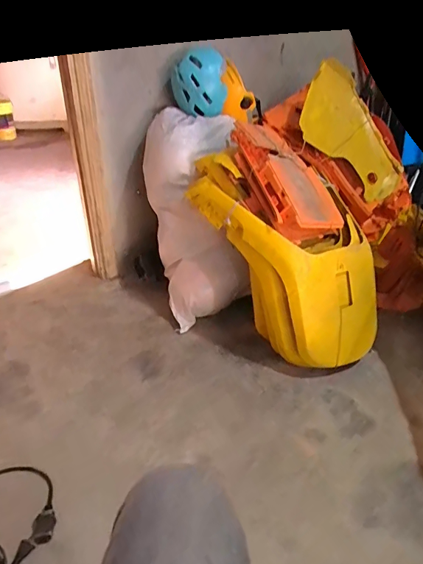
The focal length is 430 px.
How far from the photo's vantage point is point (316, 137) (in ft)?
5.574

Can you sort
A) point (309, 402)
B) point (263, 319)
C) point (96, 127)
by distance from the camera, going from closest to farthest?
point (309, 402) → point (263, 319) → point (96, 127)

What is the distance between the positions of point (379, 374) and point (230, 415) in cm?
50.4

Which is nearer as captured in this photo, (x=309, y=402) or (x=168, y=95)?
(x=309, y=402)

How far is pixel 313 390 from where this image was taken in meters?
1.277

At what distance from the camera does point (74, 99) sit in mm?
1934

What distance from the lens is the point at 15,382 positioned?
4.297 ft

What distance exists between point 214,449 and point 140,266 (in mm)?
880

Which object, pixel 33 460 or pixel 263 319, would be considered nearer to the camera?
pixel 33 460

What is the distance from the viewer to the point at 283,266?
1248 mm

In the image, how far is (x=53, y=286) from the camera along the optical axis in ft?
6.009

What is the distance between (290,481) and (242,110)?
131.0 cm

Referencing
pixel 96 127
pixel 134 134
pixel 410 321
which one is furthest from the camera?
pixel 134 134

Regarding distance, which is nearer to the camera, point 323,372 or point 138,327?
point 323,372

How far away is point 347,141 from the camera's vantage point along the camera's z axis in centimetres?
167.1

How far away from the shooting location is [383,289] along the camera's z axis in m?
1.623

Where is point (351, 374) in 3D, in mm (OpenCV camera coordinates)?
(435, 288, 1343)

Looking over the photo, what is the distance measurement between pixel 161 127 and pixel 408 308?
1224mm

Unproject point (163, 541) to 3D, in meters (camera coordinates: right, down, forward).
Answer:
(-0.038, 0.210, 0.349)

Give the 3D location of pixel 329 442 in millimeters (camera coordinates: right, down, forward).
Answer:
(302, 412, 1108)

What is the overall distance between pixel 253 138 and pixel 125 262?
916mm

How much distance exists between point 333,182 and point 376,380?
728mm

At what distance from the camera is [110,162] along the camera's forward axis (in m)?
2.250
